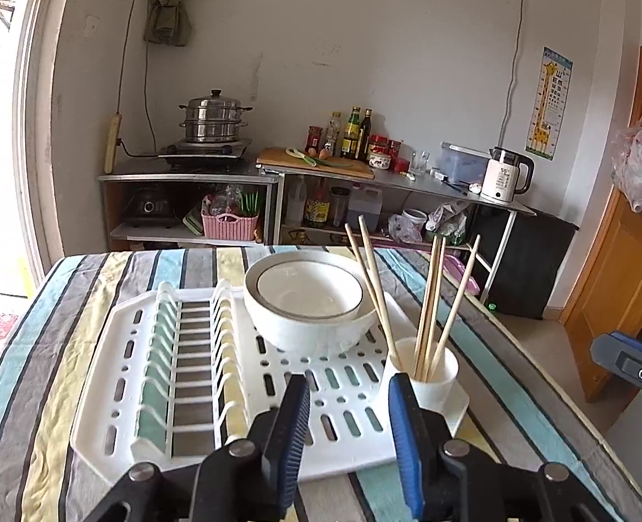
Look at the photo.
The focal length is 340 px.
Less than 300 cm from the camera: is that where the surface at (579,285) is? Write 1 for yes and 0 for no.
1

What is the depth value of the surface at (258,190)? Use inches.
around 50.1 in

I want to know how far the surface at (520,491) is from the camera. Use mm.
around 56 mm

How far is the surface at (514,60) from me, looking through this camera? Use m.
around 1.390 m

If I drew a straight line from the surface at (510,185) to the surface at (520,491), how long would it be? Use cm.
around 146.0 cm

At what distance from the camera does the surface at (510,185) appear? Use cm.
around 124.8 cm

